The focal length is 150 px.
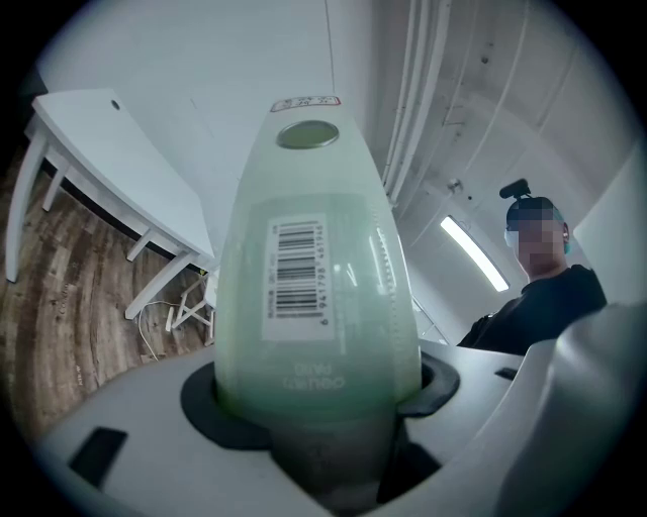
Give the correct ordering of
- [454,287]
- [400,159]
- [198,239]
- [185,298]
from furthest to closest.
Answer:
1. [454,287]
2. [400,159]
3. [185,298]
4. [198,239]

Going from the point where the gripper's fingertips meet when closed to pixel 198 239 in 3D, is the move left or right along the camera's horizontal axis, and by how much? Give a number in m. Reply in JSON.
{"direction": "left", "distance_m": 0.627}

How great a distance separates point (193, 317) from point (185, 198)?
1.030 m

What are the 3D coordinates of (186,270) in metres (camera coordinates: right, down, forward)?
(-1.317, 0.116, 1.184)

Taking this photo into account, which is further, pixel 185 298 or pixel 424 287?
pixel 424 287

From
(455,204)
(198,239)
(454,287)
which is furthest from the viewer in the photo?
(454,287)

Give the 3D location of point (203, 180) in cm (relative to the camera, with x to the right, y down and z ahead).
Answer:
(-93.8, -61.5, 94.3)

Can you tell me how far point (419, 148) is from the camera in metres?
1.613

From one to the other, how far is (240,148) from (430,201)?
2.620 m

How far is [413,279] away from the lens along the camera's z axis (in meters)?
2.397

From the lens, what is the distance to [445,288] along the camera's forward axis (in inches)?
82.32

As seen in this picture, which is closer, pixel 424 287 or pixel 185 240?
pixel 185 240

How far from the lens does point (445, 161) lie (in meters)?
1.613

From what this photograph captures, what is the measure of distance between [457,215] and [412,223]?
760 mm

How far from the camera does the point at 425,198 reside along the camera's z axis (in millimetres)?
2143

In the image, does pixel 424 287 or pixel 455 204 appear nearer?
pixel 455 204

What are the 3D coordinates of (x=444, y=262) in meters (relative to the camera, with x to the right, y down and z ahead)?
(1.965, 0.064, 2.095)

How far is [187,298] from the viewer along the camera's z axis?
1.099 m

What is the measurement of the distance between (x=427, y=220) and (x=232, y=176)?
2711 mm

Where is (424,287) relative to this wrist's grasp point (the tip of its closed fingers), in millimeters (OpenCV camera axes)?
(1712, 445, 2190)

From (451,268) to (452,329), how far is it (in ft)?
3.555

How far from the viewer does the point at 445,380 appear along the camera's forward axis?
60 mm

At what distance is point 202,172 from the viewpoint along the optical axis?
2.931ft

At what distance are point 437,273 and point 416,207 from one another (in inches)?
45.77

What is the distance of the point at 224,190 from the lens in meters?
1.127

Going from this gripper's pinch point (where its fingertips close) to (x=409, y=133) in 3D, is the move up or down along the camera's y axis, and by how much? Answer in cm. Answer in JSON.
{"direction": "up", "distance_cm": 129.6}

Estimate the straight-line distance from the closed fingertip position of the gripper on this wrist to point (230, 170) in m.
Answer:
1.415
